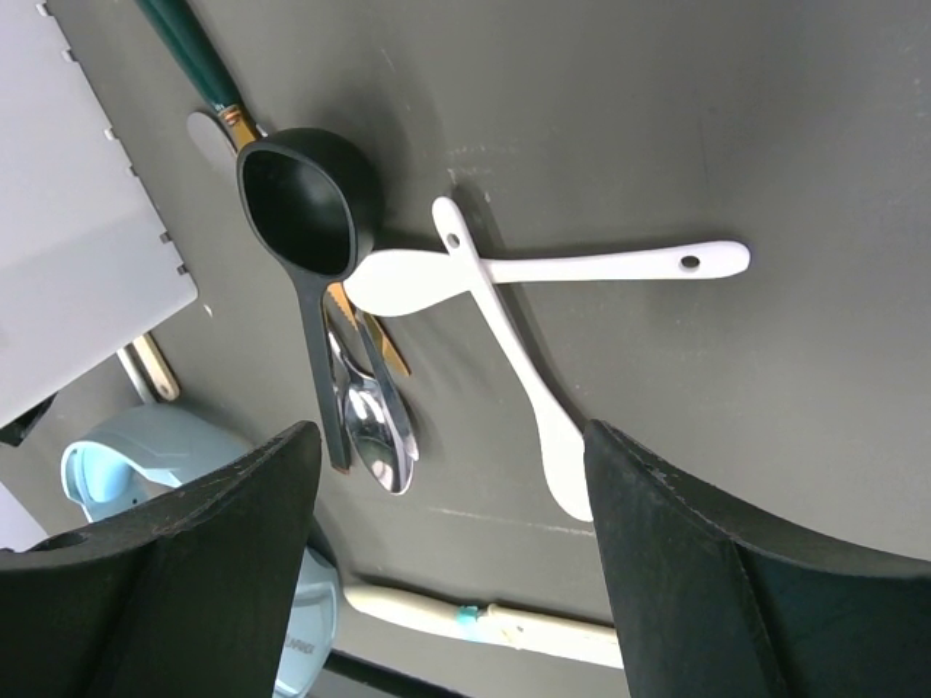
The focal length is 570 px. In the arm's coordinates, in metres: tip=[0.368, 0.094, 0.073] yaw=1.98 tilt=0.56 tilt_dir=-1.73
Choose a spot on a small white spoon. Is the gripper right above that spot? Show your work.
Small white spoon: pixel (560, 436)
Going straight down, the gripper lands at: (534, 329)
Error right in the picture ≈ 0.015 m
Error up in the picture ≈ -0.038 m
Picture right, in the arm's axes = (cos(yaw), sin(yaw)) = (cos(1.98), sin(1.98)) = (-0.398, 0.917)
Picture up, in the arm's axes = (-sin(yaw), cos(yaw)) = (-0.917, -0.398)
Move = error right · picture right + error up · picture up = 0.015 · (-0.398, 0.917) + (-0.038) · (-0.917, -0.398) = (0.029, 0.029) m
New position = tip + move = (0.368, 0.094) + (0.029, 0.029) = (0.397, 0.123) m
Length of the move = √(0.029² + 0.029²) = 0.041 m
Lined up (within 0.02 m)? 0.041 ≥ 0.02, so no
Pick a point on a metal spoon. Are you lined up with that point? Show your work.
Metal spoon: pixel (370, 428)
Going straight down, the gripper lands at: (534, 329)
Error right in the picture ≈ -0.064 m
Error up in the picture ≈ -0.060 m
Picture right, in the arm's axes = (cos(yaw), sin(yaw)) = (cos(1.98), sin(1.98)) = (-0.398, 0.917)
Picture up, in the arm's axes = (-sin(yaw), cos(yaw)) = (-0.917, -0.398)
Move = error right · picture right + error up · picture up = -0.064 · (-0.398, 0.917) + (-0.060) · (-0.917, -0.398) = (0.080, -0.035) m
New position = tip + move = (0.368, 0.094) + (0.080, -0.035) = (0.448, 0.059) m
Length of the move = √(0.080² + (-0.035)²) = 0.087 m
Lined up (within 0.02 m)? 0.087 ≥ 0.02, so no
